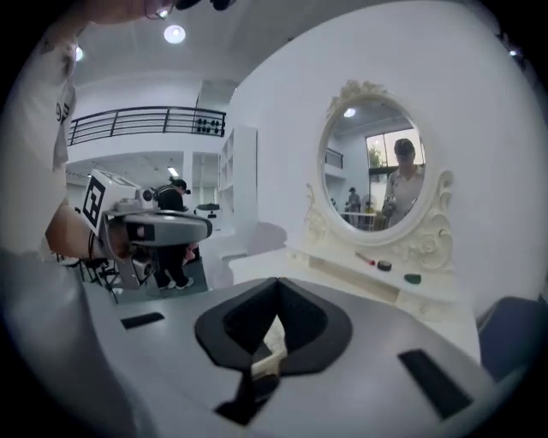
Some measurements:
Input: Of the spot at (329, 134) and the spot at (215, 255), which sits deeper in the scene?
Output: spot at (215, 255)
Input: Compare the spot at (306, 173) with the spot at (160, 219): which one is closer to the camera?
Output: spot at (160, 219)
Input: Measure how much further back the spot at (322, 171) is relative to the spot at (364, 113). Answer in cm. Number only.
Output: 22.6
Input: What is the true 3D distance from the spot at (215, 255) to the spot at (306, 173)? Answer in cm. Number only.
Output: 109.8
Input: What's the camera's distance to the spot at (338, 173)? Answer in cm. Number only.
Output: 56.1
Input: Distance of the spot at (338, 173) relative to the spot at (364, 113)? Answer in cm. Number only.
Output: 29.1
